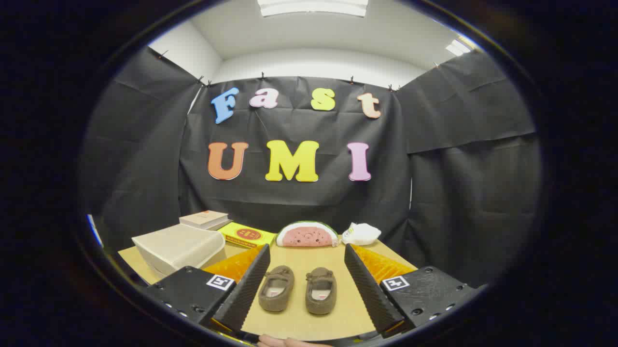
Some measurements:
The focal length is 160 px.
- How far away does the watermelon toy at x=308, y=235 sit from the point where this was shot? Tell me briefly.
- In this image, the depth of the watermelon toy at x=308, y=235 is roughly 0.682 m.
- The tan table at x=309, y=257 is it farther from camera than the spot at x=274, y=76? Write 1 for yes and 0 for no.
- 0
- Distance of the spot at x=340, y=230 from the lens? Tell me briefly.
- Along the camera's viewing axis, the spot at x=340, y=230 is 1.018 m out.
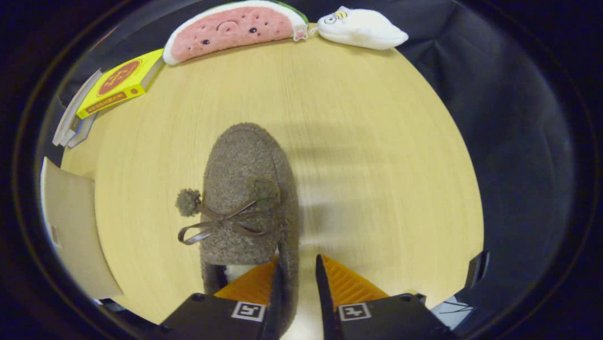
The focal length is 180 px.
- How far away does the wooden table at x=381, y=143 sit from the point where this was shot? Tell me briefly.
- In this image, the depth of the wooden table at x=381, y=143 is roughly 0.225 m.
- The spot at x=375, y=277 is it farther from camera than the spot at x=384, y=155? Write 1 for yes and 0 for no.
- 0
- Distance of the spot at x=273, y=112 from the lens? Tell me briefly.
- Along the camera's viewing axis, the spot at x=273, y=112 is 0.233 m out.
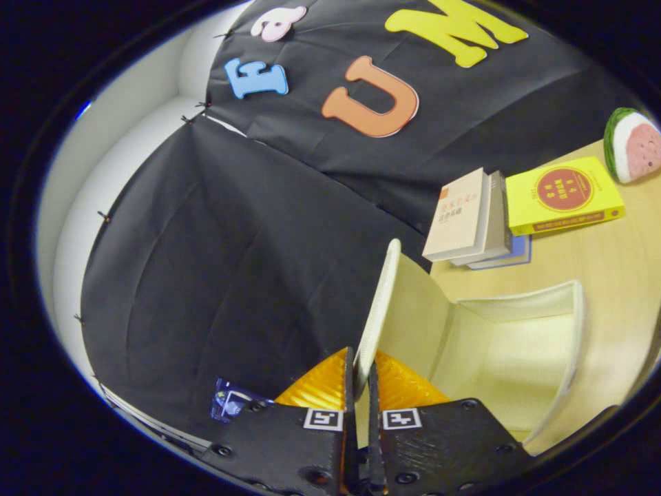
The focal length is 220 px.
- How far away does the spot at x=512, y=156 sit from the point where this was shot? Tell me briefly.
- In this image, the depth of the spot at x=512, y=156 is roughly 0.482 m.
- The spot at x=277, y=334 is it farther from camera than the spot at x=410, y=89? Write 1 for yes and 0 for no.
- 1
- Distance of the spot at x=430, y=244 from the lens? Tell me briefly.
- Along the camera's viewing axis, the spot at x=430, y=244 is 0.546 m out.
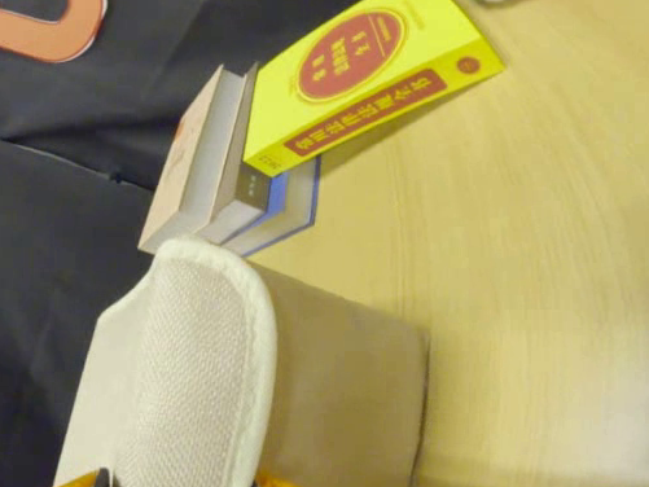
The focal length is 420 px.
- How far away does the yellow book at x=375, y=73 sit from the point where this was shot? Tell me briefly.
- In this image, the depth of the yellow book at x=375, y=73 is roughly 0.340 m.
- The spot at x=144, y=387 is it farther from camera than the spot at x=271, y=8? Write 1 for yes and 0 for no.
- 0
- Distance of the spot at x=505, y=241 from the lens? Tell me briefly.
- Along the camera's viewing axis, the spot at x=505, y=241 is 0.258 m out.
